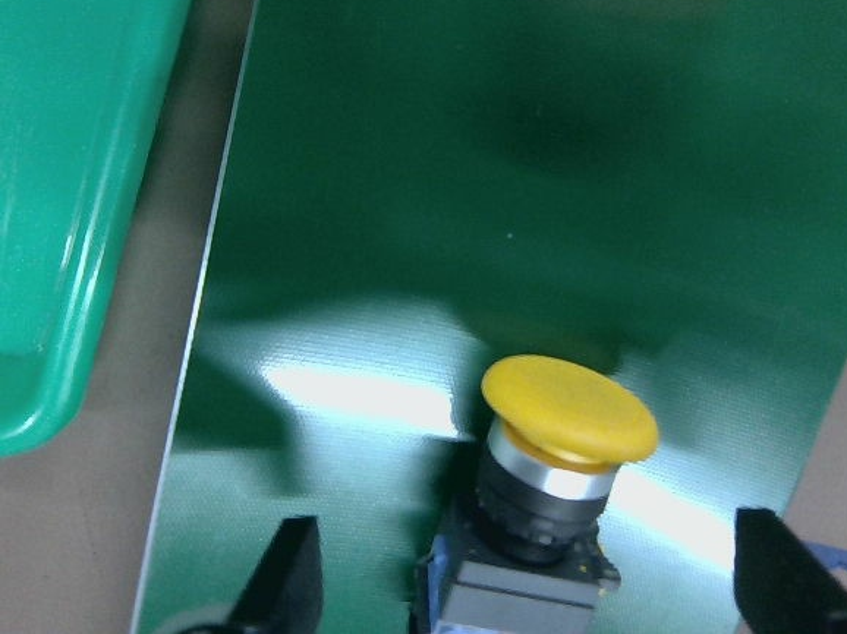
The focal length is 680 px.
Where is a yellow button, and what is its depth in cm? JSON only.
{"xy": [575, 413], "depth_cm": 13.9}
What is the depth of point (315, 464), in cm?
15.6
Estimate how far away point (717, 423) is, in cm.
16.5
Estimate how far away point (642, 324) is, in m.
0.16
